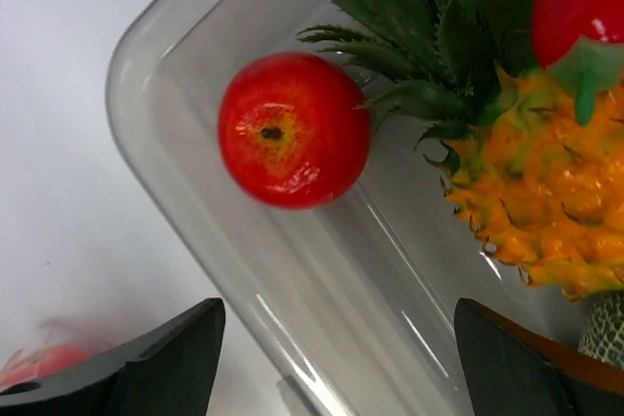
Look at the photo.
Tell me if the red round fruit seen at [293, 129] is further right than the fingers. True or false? False.
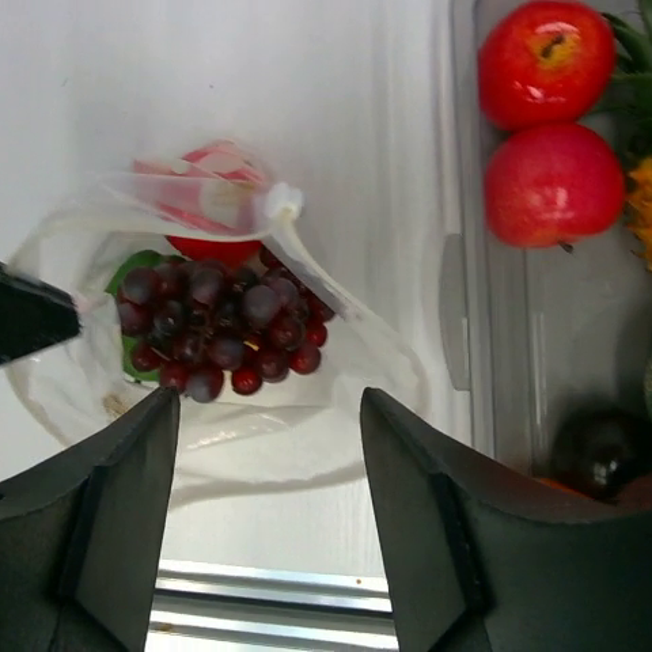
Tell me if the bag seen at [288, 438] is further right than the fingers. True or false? True.
